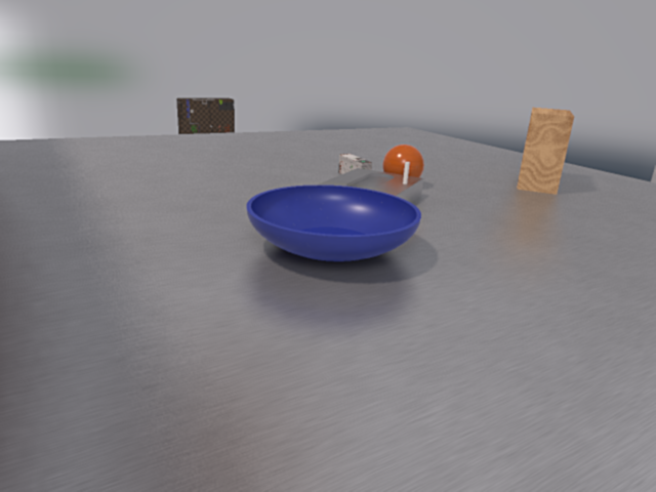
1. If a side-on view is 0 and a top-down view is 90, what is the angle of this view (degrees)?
21
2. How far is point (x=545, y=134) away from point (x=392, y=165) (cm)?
25
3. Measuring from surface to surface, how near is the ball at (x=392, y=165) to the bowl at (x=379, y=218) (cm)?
19
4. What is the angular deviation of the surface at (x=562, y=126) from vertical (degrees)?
0
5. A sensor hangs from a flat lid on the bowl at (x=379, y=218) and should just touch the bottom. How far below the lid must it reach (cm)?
4
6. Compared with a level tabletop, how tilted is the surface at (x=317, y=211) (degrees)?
36
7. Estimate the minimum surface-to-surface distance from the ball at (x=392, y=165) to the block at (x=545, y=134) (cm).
17
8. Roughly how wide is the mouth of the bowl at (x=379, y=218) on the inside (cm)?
17
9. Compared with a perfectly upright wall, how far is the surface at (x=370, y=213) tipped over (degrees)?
49
